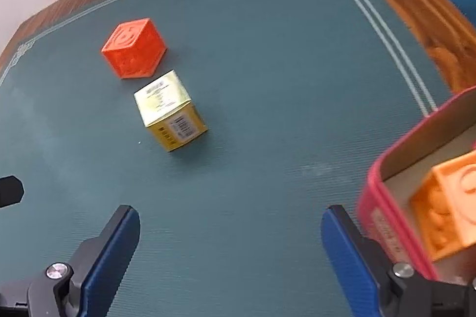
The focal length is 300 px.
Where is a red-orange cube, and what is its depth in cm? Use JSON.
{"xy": [133, 49], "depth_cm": 32.8}
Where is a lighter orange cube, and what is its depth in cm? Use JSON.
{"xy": [465, 199], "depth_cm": 13.4}
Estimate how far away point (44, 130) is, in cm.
37.4
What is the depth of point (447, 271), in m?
0.154
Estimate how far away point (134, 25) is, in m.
0.352
